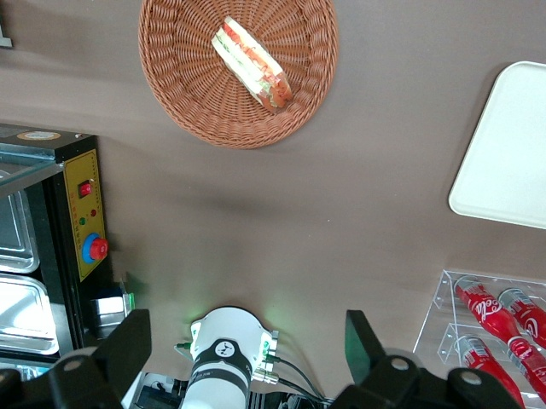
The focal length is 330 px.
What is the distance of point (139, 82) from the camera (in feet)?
1.841

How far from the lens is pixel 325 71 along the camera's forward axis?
493mm

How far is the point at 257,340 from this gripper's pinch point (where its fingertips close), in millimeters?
590

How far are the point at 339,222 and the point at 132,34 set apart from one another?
486mm

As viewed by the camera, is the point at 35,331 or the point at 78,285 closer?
the point at 78,285

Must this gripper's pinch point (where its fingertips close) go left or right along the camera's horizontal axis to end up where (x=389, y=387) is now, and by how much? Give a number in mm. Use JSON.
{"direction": "right", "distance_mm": 44}

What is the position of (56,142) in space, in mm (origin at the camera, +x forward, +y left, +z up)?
(522, 348, 105)

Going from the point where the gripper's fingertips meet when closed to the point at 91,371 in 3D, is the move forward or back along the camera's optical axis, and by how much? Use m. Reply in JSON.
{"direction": "back", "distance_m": 0.061}

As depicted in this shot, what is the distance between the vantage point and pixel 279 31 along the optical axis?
51.1 cm

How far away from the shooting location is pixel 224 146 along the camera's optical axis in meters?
0.545

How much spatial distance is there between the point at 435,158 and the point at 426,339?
0.422m

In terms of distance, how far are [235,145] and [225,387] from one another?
0.415 meters

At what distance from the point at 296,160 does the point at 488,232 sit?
397 mm

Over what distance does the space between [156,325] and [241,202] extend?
38.4 cm

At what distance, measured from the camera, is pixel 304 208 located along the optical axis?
0.637 m

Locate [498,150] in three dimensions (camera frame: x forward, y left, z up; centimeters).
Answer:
(57.0, -38.7, 10.2)

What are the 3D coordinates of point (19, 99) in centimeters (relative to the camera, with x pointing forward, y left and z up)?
(58.3, 45.4, 19.5)

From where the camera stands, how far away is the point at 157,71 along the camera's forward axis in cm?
50.9

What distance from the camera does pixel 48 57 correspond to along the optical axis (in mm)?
553

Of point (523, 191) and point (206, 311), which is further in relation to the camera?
point (206, 311)

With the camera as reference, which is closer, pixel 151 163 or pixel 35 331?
pixel 151 163

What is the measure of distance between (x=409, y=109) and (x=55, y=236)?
0.625 meters

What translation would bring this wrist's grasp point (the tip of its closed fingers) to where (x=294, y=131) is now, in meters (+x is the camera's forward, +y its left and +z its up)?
(0.364, -0.043, 0.176)

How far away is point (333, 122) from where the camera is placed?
22.38 inches

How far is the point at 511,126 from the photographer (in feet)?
1.813
